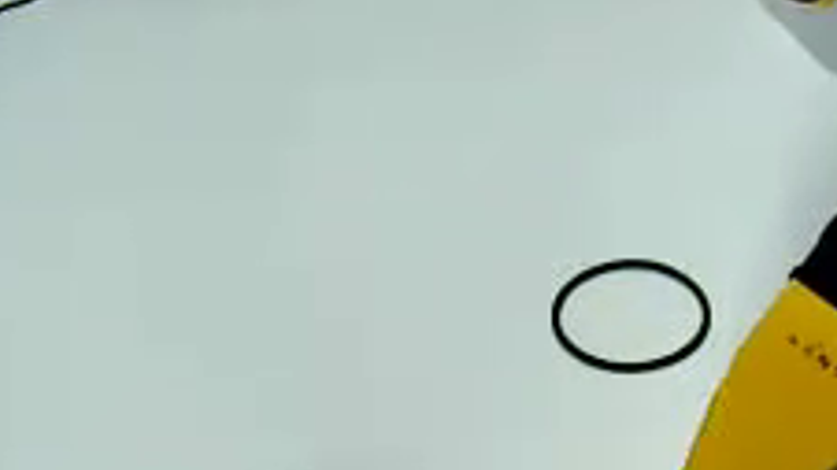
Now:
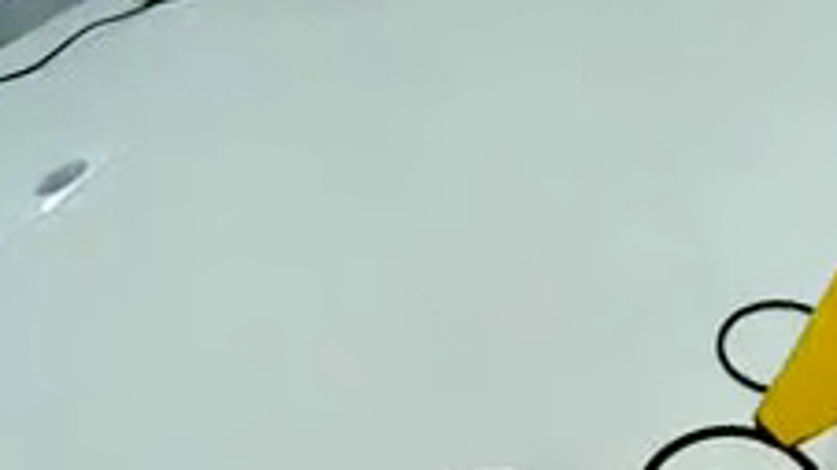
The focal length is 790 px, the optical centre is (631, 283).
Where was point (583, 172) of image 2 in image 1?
[408, 138]
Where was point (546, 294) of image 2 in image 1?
[357, 274]
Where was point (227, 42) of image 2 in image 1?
[61, 42]
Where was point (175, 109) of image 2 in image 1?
[2, 113]
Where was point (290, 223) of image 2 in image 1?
[96, 220]
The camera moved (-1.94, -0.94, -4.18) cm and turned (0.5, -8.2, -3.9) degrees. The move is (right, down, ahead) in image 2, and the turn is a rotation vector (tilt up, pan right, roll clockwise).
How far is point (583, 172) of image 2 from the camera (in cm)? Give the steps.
Same point in image 1: (408, 138)
Lens distortion: too large to triangulate
Depth ~ 35.5 cm
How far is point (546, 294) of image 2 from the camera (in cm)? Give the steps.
Same point in image 1: (357, 274)
Lens distortion: too large to triangulate
Depth ~ 28.7 cm
